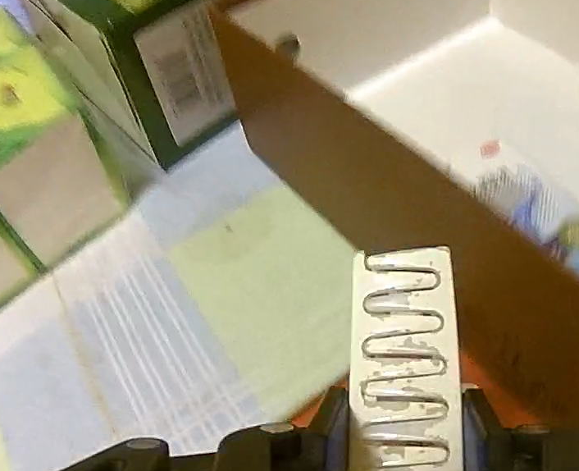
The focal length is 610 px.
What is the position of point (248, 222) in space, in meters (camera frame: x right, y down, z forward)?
(-0.026, -0.008, 0.389)

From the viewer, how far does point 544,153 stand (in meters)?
0.374

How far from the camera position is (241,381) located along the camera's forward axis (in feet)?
1.033

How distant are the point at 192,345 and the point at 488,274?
177mm

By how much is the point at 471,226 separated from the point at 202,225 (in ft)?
0.707

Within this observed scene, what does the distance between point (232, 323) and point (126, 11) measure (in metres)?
0.200

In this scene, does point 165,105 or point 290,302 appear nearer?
point 290,302

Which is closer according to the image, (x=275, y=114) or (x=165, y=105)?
(x=275, y=114)

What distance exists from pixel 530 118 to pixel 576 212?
0.133 meters

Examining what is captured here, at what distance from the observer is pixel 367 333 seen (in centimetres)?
14.5

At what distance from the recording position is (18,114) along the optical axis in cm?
36.5

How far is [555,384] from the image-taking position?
229 mm

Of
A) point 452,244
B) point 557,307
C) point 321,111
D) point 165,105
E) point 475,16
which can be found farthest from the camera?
point 475,16

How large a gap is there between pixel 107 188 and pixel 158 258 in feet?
0.202

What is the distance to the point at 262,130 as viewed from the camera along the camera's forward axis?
38.2 cm

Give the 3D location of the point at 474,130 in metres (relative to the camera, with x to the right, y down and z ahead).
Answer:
(0.124, -0.073, 0.399)

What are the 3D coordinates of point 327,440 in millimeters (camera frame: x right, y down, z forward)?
(6, 39, 114)

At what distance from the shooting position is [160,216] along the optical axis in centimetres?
41.0

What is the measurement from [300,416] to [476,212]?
0.146 meters

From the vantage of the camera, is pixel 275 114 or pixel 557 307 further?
pixel 275 114

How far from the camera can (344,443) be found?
0.409ft

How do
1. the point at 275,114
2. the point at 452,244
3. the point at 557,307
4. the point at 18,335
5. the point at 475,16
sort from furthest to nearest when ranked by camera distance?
the point at 475,16 > the point at 18,335 > the point at 275,114 > the point at 452,244 > the point at 557,307

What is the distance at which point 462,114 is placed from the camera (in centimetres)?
41.2
